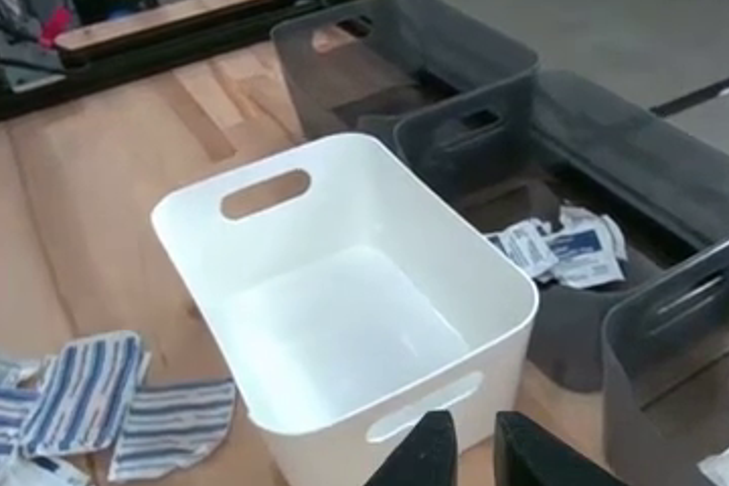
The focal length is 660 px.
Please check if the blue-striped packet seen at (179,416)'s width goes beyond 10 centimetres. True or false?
false
